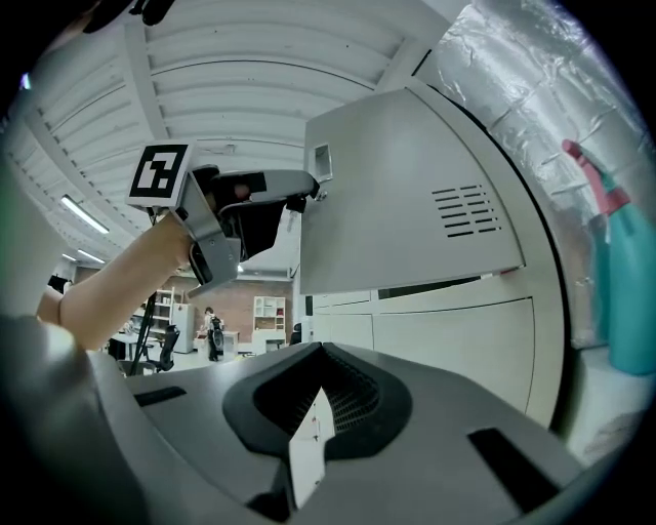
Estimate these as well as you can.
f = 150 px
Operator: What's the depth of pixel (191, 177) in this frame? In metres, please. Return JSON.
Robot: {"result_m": 0.096}
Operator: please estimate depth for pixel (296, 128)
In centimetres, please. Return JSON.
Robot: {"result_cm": 115.1}
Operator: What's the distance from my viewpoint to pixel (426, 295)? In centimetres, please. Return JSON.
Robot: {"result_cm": 20.9}
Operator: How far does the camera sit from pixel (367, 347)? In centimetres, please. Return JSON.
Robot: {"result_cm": 34.2}
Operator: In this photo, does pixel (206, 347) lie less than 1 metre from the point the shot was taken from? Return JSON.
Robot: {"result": false}
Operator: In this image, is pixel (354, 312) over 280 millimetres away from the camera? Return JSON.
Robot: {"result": true}
